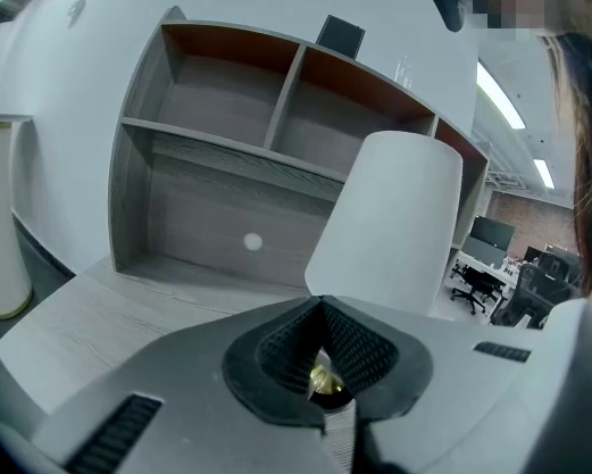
- Guess how far the surface at 256,233 is from the lens. Reply in plain English.
- In camera coordinates, the surface at 256,233 has a depth of 44.8 centimeters.
- Give the range difference of the surface at 311,206 relative to the surface at 275,354. Reply in plain English.
- The depth of the surface at 311,206 exceeds that of the surface at 275,354 by 36.1 centimeters.
- Could you check if the surface at 459,91 is closer to the camera than 20 centimeters?
- no
